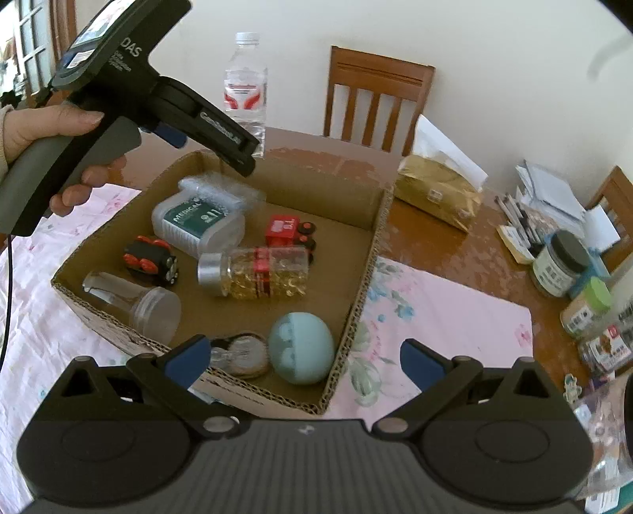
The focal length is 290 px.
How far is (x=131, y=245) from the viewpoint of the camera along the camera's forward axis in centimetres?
24.0

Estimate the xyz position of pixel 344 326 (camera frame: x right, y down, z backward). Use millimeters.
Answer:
(33, 49, -254)

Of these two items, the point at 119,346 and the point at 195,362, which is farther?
the point at 119,346

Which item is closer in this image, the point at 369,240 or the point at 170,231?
the point at 170,231

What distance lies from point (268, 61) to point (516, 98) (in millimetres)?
1015

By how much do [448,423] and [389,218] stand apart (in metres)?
0.365

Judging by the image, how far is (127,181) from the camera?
422 millimetres

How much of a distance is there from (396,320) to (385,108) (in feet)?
3.224

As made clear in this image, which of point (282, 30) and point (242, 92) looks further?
point (282, 30)

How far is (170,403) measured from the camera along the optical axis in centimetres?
6.1

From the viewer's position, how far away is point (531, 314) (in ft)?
0.969

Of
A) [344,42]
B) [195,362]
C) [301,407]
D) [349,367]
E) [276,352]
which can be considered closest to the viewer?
[195,362]

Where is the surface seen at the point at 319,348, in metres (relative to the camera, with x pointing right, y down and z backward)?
(0.010, 0.059, -0.220)

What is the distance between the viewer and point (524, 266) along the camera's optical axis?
0.353m

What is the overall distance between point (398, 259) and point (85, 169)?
1.079 feet

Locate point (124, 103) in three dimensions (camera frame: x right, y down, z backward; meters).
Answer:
(-0.119, -0.110, -0.143)

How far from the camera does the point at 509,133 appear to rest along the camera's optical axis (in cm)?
87.8

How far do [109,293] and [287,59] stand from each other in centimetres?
117.2

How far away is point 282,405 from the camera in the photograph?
0.151 meters

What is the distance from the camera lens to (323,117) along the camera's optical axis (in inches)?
44.27

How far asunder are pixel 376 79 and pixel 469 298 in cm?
93.7

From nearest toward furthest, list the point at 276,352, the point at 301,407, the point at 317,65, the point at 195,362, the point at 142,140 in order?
the point at 195,362
the point at 301,407
the point at 276,352
the point at 142,140
the point at 317,65

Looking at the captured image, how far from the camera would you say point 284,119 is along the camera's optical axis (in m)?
1.187
